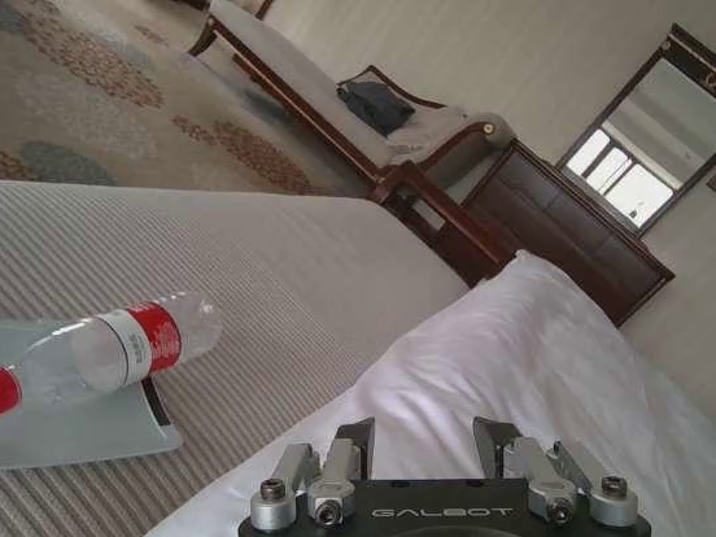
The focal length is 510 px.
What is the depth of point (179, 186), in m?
1.79
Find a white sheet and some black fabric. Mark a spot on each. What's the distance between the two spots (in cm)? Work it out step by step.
White sheet: at (566, 376), depth ≈ 76.2 cm
Black fabric: at (369, 100), depth ≈ 298.1 cm
Gap across the image ≈ 142.8 cm
Depth gap = 298.1 − 76.2 = 221.9 cm
Total distance = √(gap across the image² + depth gap²) = √(142.8² + 221.9²) = 263.9 cm
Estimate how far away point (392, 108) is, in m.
3.01
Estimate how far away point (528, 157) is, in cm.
285.1
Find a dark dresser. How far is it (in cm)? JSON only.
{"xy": [524, 201], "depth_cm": 290.4}
